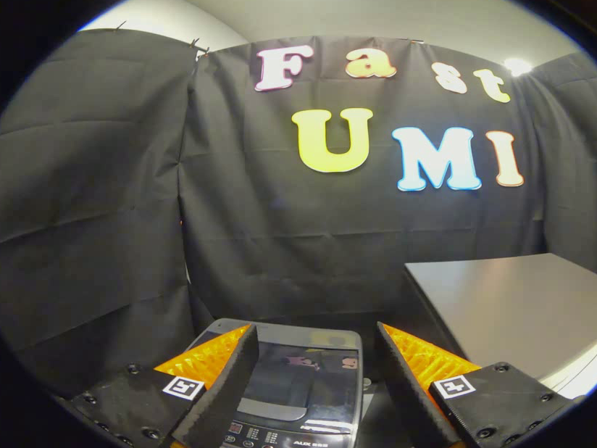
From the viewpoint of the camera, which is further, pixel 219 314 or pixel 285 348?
pixel 219 314

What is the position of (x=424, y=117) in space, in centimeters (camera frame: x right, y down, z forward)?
(50.8, -52.3, 79.7)

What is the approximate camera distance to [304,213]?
939mm

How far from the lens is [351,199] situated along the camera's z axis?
2.994ft

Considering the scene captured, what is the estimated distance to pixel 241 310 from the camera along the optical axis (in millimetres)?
944

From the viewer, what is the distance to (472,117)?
2.384 ft

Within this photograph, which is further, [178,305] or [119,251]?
[178,305]

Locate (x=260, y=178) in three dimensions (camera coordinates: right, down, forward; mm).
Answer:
(-155, -209, 933)

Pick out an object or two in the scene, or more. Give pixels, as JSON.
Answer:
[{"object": "small grey top-loading washing machine", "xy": [296, 394]}, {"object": "control panel", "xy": [278, 439]}]

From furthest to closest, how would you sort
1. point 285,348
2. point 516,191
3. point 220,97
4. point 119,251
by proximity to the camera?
point 220,97 → point 516,191 → point 119,251 → point 285,348

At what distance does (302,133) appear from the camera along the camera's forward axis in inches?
36.08

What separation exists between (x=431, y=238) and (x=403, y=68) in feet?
2.990

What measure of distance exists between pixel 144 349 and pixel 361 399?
73.9 centimetres

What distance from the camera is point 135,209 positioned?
68.7cm

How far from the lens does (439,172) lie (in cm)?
80.0

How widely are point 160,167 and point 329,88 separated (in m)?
0.792

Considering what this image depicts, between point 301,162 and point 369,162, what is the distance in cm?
26.9

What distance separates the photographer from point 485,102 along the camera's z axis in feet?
2.288
